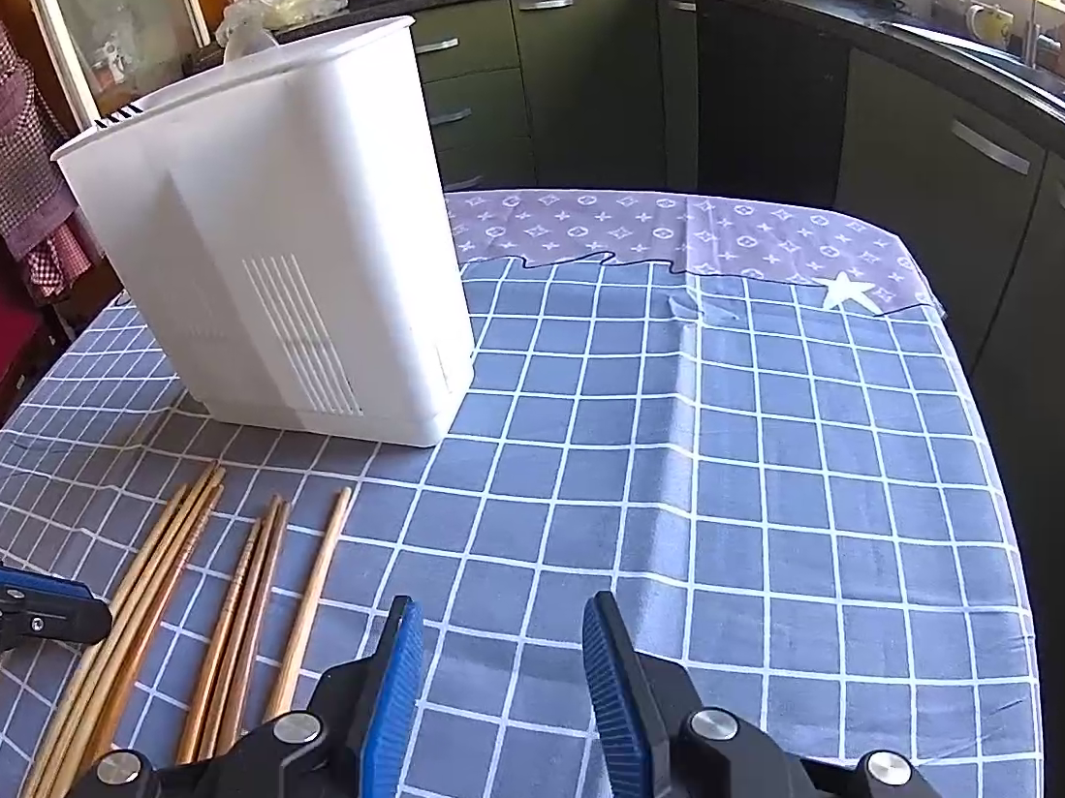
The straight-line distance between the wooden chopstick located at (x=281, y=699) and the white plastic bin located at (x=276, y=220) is 15.3 cm.
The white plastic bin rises 15.7 cm from the table.
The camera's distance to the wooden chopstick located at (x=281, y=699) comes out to 17.8 cm.
